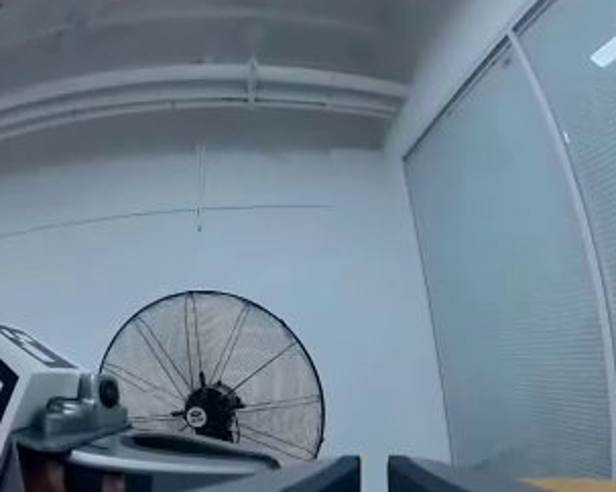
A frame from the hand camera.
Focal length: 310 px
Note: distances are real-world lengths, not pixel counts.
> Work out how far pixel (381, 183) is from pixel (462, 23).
118 centimeters.
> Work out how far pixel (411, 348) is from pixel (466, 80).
159 centimeters.
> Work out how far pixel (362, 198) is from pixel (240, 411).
166 centimeters.
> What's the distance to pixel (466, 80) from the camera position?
134 centimeters.
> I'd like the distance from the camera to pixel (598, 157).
74 centimeters.
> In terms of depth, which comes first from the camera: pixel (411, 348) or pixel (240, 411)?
Pixel (240, 411).
